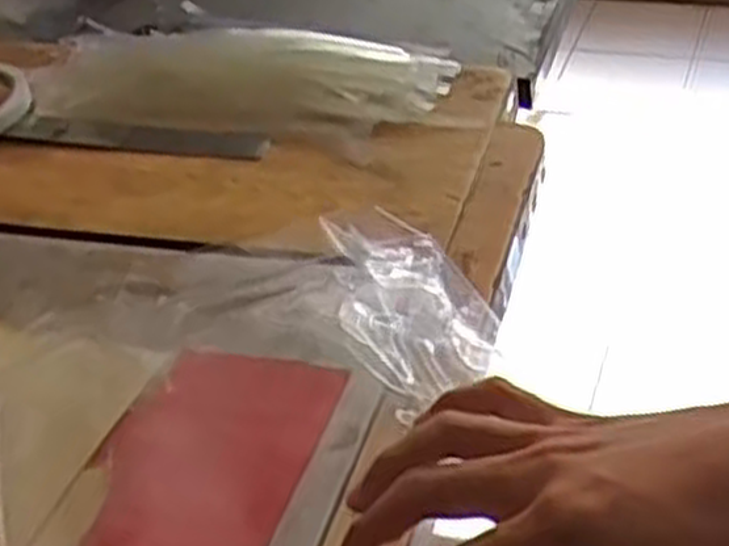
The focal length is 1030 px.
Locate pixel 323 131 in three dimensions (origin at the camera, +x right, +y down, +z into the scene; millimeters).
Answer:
(-27, -94, 685)

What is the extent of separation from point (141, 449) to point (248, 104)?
11.58 inches

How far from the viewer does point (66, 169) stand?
0.70 metres

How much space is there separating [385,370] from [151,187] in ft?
0.75

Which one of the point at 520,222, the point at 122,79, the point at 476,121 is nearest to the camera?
the point at 520,222

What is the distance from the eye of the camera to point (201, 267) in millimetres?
574

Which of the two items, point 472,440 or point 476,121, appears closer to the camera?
point 472,440

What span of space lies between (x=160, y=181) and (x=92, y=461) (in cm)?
23.3

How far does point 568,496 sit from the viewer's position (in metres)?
0.34

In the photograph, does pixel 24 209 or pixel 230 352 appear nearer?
pixel 230 352

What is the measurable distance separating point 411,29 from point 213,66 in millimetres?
186

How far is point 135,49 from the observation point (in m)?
0.76

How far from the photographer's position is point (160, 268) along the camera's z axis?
58.5cm

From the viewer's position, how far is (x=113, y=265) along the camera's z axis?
59.9 centimetres

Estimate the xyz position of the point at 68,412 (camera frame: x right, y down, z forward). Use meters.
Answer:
(-0.136, 0.064, 0.502)

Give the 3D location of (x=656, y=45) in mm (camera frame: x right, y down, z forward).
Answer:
(702, -550, 2412)

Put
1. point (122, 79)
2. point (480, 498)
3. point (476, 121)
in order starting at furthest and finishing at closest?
point (122, 79) → point (476, 121) → point (480, 498)

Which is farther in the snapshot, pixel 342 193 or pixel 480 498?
pixel 342 193

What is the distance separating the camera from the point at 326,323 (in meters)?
0.52

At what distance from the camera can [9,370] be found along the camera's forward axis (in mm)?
532

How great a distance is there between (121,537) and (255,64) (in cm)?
37.6

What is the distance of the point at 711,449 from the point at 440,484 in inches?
3.74

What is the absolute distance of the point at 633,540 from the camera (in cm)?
33.0
